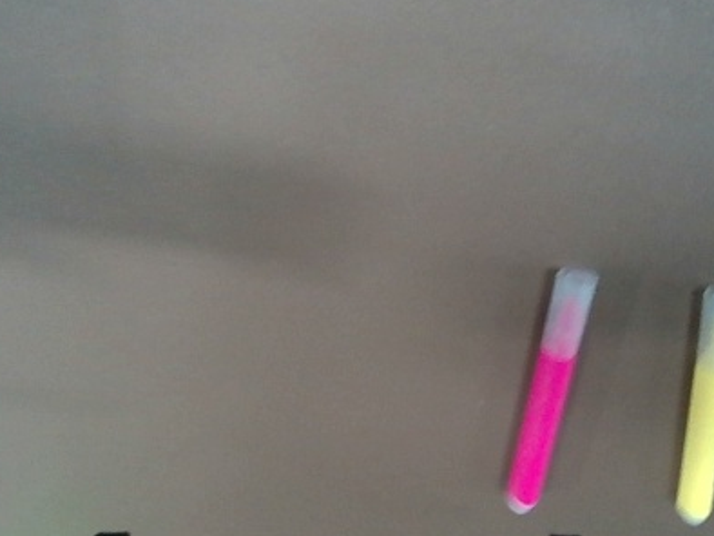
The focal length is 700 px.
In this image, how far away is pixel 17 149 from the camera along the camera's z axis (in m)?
0.261

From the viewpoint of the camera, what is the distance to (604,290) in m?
0.268

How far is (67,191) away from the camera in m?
0.268

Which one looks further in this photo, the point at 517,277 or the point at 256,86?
the point at 517,277

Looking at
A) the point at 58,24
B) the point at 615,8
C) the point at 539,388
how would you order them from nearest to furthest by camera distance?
the point at 615,8, the point at 58,24, the point at 539,388

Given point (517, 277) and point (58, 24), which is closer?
point (58, 24)

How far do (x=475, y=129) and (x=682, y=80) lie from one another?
68mm

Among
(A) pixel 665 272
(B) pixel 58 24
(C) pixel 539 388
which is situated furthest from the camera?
(C) pixel 539 388

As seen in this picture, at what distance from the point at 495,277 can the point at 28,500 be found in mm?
272

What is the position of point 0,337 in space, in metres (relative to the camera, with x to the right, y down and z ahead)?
(-0.154, 0.031, 0.308)

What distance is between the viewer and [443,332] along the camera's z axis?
28.5 cm

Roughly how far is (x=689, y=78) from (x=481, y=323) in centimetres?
11.5

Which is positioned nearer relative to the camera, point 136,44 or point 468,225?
point 136,44

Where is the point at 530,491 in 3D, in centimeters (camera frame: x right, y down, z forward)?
(8.1, 10.5, 31.9)

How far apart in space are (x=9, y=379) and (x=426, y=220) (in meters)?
0.205

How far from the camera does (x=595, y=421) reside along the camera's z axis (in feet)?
0.991

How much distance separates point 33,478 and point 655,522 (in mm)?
312

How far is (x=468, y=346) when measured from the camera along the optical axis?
0.288m

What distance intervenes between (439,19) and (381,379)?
14.8 cm

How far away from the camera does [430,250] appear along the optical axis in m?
0.266

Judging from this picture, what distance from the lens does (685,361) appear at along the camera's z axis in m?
0.281

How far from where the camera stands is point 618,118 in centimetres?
23.4

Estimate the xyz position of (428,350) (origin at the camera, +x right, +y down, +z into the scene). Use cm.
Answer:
(3.0, 3.5, 29.0)
